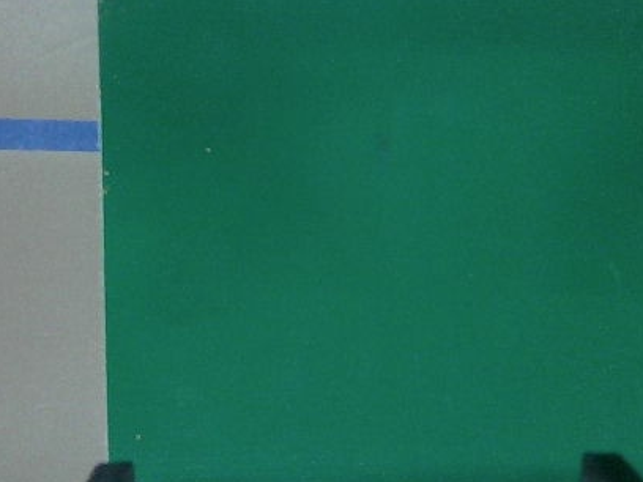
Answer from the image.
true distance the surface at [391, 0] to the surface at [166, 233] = 7 cm
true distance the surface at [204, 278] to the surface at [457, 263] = 6 cm
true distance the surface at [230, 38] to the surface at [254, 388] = 8 cm
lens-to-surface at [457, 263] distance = 17 cm
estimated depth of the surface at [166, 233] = 17 cm
